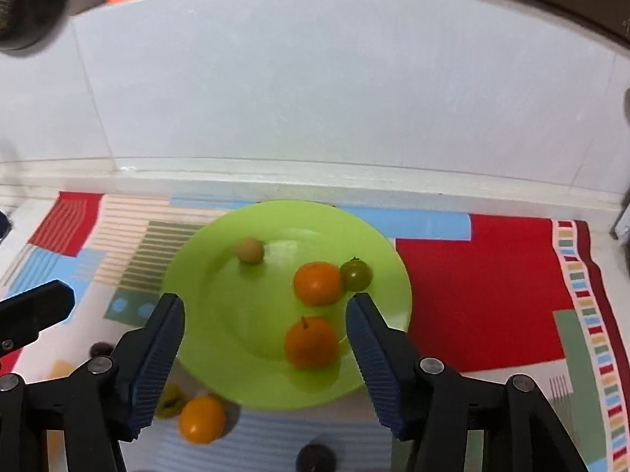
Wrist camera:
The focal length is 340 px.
How far should the lime-green plate located at column 240, row 310 move left/right, up/down and forward/back, in the camera's frame, to reach where the orange located at column 316, row 280 is? -> Right by 6.3 cm, then up by 3.1 cm, then back by 2.0 cm.
Does the width of the orange located at column 316, row 280 fall short of 6.7 cm? Write 1 for yes and 0 for no. -> 1
